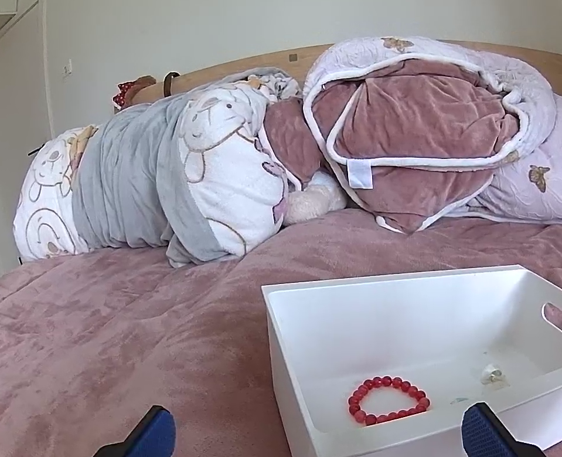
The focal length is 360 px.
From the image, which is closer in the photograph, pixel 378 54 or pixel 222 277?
pixel 222 277

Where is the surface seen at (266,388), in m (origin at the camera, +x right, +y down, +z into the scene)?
(-0.014, 0.138, 0.293)

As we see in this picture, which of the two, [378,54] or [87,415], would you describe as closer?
[87,415]

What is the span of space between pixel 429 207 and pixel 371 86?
29.5cm

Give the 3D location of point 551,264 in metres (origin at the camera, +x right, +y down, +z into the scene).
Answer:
(0.463, 0.037, 0.494)

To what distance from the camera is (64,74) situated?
164.6cm

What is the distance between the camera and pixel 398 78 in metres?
0.72

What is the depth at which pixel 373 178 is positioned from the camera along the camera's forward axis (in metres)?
0.73

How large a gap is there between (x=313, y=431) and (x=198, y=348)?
8.81 inches

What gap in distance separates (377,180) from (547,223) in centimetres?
43.9

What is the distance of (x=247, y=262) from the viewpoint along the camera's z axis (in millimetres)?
549

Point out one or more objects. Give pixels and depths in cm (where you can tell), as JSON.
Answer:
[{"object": "red bead bracelet", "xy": [388, 401]}, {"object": "white plastic bin", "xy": [429, 278], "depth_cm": 30.7}]

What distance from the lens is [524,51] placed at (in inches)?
37.23

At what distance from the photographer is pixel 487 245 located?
1.997ft

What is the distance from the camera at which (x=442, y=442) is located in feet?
0.47

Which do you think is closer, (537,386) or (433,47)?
(537,386)

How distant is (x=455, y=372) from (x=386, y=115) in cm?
53.3

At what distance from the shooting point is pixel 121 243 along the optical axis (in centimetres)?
92.3
